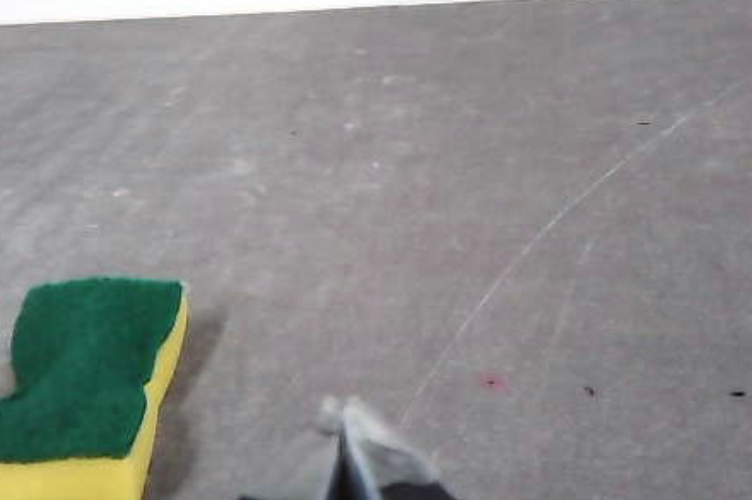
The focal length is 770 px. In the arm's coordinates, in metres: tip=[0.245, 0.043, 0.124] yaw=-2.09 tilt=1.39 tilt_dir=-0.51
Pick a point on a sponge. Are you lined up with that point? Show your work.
Sponge: at (77, 393)
Spot straight below the gripper: below the image
Error right in the image: about -0.099 m
Error up in the image: about 0.114 m
Image right, in the arm's axes = (cos(yaw), sin(yaw)) = (cos(-2.09), sin(-2.09)) = (-0.496, -0.868)
Image up, in the arm's axes = (-sin(yaw), cos(yaw)) = (0.868, -0.496)
Move = error right * image right + error up * image up = -0.099 * (-0.496, -0.868) + 0.114 * (0.868, -0.496) = (0.148, 0.029) m
Target = tip + move = (0.245, 0.043) + (0.148, 0.029) = (0.393, 0.072) m
Distance to move = sqrt(0.148^2 + 0.029^2) = 0.151 m
Lined up (within 0.02 m)? 0.151 >= 0.02, so no
